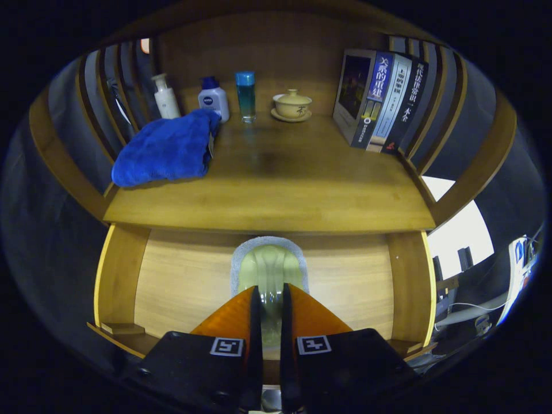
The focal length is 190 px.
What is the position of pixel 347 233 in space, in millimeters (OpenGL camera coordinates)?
(89, -36, -219)

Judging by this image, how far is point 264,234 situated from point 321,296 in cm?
16.6

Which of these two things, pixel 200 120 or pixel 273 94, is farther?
pixel 273 94

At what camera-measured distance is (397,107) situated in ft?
0.747

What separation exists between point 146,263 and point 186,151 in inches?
10.30

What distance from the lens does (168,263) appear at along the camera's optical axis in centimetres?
29.9

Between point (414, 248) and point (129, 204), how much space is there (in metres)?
0.470

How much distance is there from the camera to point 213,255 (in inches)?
12.42

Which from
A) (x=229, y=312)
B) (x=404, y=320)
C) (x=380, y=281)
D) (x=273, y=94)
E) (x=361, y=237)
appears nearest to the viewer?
(x=229, y=312)

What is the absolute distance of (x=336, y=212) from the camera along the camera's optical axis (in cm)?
23.2

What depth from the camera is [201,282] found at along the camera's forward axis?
0.281 meters

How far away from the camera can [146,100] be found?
27.4cm

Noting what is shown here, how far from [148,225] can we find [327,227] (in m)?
0.241

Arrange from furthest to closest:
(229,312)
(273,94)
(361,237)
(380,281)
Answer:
1. (273,94)
2. (361,237)
3. (380,281)
4. (229,312)

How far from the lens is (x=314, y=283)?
0.942 ft

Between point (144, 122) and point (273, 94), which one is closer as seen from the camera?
point (144, 122)

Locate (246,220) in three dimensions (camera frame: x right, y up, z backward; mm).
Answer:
(-35, -19, -224)

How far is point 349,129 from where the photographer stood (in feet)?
1.071

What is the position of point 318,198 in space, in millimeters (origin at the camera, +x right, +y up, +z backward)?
(57, 14, -247)

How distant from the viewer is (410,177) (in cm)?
28.2

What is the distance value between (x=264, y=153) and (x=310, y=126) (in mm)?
160

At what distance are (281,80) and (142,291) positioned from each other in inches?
23.33

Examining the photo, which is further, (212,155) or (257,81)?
(257,81)
